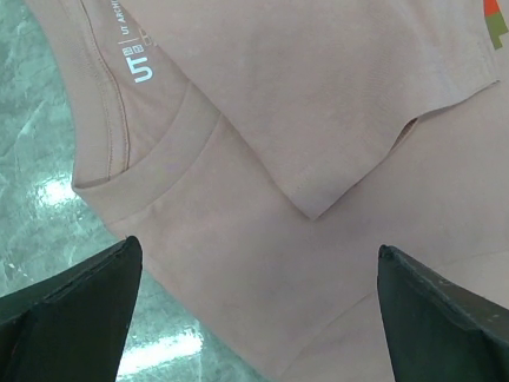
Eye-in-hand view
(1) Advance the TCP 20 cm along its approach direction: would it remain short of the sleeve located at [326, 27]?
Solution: No
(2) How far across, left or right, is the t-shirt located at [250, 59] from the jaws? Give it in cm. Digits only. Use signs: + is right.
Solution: -1.0
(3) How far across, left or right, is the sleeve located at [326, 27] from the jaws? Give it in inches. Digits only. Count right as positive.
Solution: 1.3
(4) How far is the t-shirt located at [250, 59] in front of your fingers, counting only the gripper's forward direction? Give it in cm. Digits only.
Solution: 13.9
